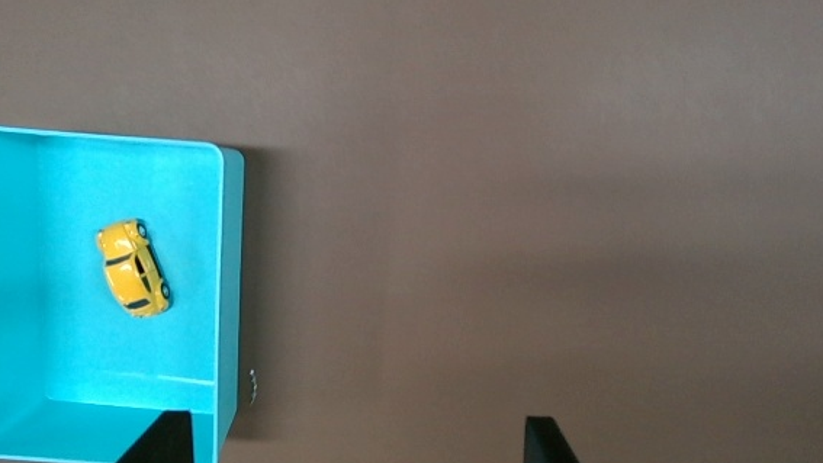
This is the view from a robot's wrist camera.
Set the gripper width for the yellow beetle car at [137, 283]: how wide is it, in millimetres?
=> 50mm
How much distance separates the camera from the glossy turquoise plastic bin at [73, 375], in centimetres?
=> 63.2cm
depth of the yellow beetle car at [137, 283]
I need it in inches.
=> 23.0in
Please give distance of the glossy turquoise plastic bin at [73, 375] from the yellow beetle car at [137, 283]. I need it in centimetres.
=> 15.1cm
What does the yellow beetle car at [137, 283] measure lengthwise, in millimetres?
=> 104mm
